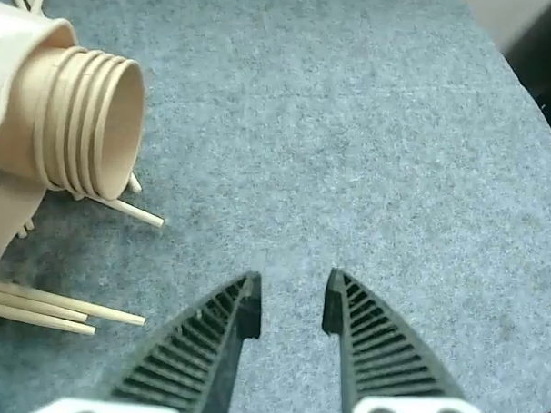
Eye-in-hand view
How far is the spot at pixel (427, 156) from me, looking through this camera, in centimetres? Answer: 36.4 cm
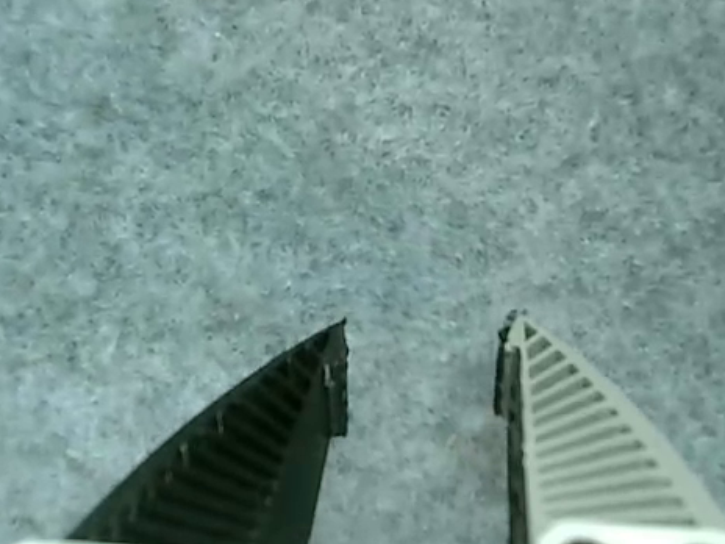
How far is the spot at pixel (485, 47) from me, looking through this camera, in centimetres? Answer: 12.2 cm
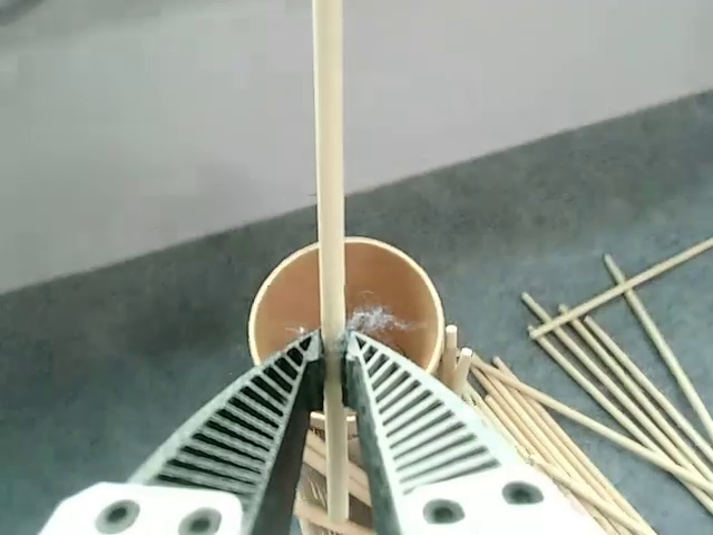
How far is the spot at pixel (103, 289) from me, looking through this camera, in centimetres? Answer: 43.3 cm
